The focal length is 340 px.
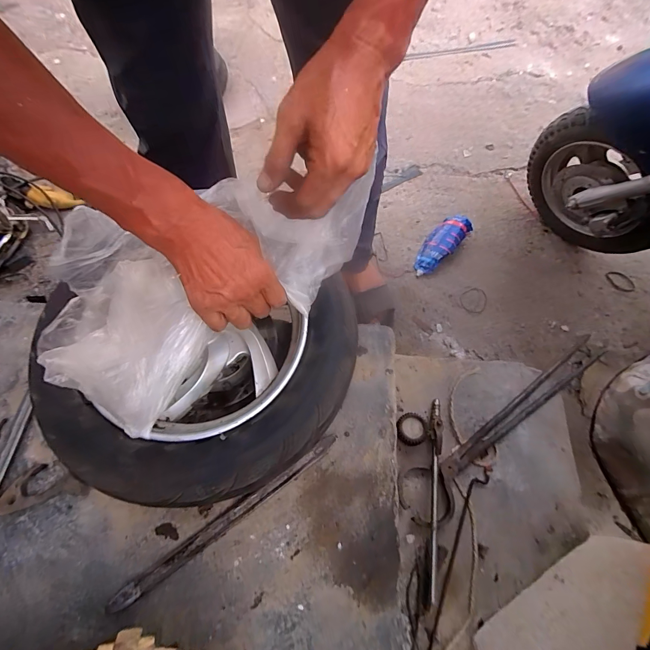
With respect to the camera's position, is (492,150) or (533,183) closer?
(533,183)

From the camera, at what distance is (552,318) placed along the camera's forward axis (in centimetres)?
93.3

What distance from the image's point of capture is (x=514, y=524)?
1.665ft

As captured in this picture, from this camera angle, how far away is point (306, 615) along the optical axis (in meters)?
0.364

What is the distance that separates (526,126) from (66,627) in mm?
1687

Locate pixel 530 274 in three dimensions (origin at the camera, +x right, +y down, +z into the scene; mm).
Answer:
(620, -152, 1013)

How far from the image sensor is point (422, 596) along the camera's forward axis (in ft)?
1.549

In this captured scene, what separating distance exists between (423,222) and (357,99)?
84.5cm

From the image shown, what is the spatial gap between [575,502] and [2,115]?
31.18 inches

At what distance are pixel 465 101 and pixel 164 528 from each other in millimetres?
1579

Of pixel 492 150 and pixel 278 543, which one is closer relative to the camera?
pixel 278 543

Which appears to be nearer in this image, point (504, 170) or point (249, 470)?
point (249, 470)

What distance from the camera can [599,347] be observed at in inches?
36.22

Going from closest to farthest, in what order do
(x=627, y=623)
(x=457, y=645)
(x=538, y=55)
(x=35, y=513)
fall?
1. (x=627, y=623)
2. (x=35, y=513)
3. (x=457, y=645)
4. (x=538, y=55)

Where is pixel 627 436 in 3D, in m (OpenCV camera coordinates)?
(0.538, 0.199, 0.598)

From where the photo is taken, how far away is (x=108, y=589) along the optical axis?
0.366 m

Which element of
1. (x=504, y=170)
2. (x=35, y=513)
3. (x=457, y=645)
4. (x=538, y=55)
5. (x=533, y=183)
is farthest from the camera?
(x=538, y=55)

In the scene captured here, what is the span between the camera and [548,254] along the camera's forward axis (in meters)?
1.038

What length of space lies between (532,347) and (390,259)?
45.4 cm

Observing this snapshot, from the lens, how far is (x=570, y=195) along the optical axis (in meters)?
0.897

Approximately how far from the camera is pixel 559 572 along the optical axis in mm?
457

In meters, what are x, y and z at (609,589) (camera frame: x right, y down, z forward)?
(0.323, 0.301, 0.382)

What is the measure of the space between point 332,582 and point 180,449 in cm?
22.7
